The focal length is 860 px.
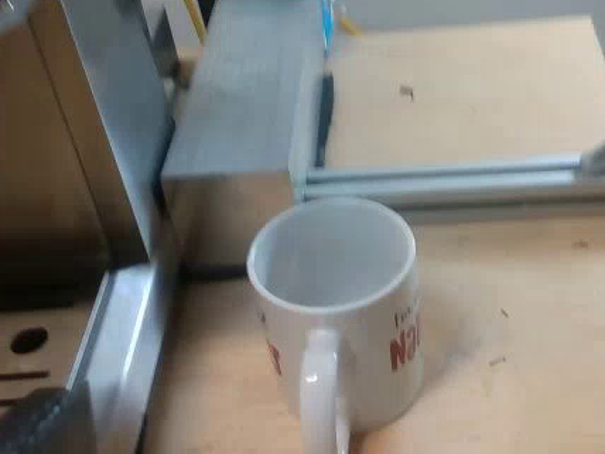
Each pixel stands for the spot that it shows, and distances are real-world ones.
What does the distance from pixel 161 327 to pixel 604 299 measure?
0.810 ft

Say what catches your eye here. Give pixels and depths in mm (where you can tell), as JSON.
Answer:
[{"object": "white mug", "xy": [337, 301]}, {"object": "aluminium rail", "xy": [492, 181], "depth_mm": 524}]

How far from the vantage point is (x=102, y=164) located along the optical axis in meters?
0.448

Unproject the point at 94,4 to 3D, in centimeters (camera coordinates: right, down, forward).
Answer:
(-10.4, -11.1, 43.9)

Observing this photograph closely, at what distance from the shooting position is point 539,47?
2.273 feet

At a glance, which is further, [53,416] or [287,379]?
[287,379]

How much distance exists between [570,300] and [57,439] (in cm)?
42.7

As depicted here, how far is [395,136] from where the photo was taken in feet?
2.046

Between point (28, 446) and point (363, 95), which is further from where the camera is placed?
point (363, 95)

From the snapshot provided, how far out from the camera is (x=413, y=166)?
1.786ft

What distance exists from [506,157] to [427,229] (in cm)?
8.9

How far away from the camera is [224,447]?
44.2 cm

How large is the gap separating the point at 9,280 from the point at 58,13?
15.5cm

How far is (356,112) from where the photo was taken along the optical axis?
65.5 centimetres

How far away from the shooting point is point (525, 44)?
0.699 meters

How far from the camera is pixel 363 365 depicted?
400 mm

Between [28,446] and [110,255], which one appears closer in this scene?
[28,446]

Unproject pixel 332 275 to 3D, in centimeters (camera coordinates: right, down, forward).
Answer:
(1.6, 2.6, 45.9)
